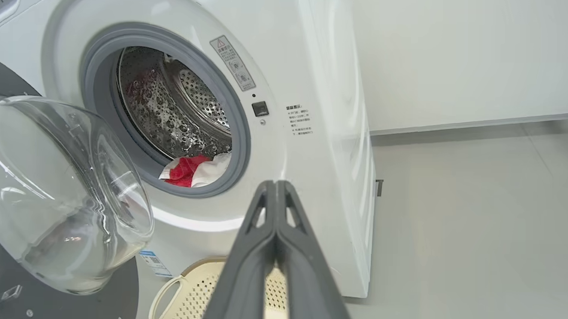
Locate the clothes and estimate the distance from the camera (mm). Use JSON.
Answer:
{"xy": [192, 168], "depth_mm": 606}

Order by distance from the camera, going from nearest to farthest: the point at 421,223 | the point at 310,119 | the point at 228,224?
the point at 310,119
the point at 228,224
the point at 421,223

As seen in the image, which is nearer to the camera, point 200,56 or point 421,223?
point 200,56

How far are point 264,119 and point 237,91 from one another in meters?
0.055

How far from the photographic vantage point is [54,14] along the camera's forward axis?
39.6 cm

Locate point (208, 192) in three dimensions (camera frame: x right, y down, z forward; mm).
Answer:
(-145, 64, 554)

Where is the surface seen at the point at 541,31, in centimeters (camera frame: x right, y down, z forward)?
(63.9, -31.7, 77.5)

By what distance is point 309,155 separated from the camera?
44.0 cm

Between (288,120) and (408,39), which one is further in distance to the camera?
(408,39)

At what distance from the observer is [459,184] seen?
83.4cm

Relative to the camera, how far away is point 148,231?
379 millimetres

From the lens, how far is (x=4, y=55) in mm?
445

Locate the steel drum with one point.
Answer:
(169, 110)

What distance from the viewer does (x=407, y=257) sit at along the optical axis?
670 millimetres

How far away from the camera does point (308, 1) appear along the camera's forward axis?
0.348 metres

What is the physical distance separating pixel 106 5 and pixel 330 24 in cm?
30.7

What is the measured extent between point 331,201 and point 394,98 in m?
0.604

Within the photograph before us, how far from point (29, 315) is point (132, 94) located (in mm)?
477

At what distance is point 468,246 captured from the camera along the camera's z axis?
0.656 m
